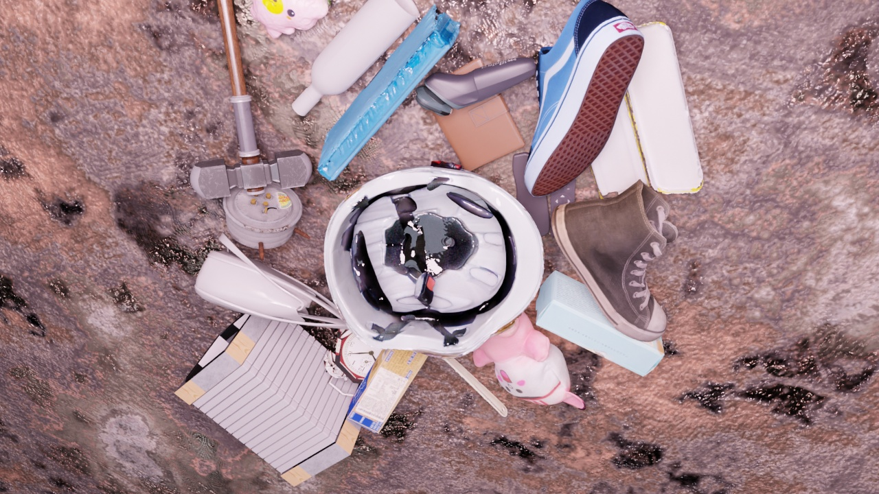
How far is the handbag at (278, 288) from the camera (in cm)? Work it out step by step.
Opposite edges: (213, 250), (340, 328)
True size ≈ 21.5 cm
Apparent size = √((340 − 213)² + (328 − 250)²) = 149 px
Focal length ≈ 630 px
Depth = focal length × true size ÷ apparent size = 630 × 21.5 ÷ 149 = 90.9 cm
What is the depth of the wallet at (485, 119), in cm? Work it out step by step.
Opposite edges: (453, 71), (501, 157)
True size ≈ 12.2 cm
Apparent size = √((501 − 453)² + (157 − 71)²) = 98 px
Depth = focal length × true size ÷ apparent size = 630 × 12.2 ÷ 98 = 78.4 cm
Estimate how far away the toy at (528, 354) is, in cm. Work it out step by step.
Opposite edges: (506, 327), (583, 408)
True size ≈ 16.1 cm
Apparent size = √((583 − 506)² + (408 − 327)²) = 112 px
Depth = focal length × true size ÷ apparent size = 630 × 16.1 ÷ 112 = 90.6 cm
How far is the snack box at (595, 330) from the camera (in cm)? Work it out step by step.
Opposite edges: (538, 292), (663, 355)
True size ≈ 19.3 cm
Apparent size = √((663 − 538)² + (355 − 292)²) = 140 px
Depth = focal length × true size ÷ apparent size = 630 × 19.3 ÷ 140 = 86.8 cm
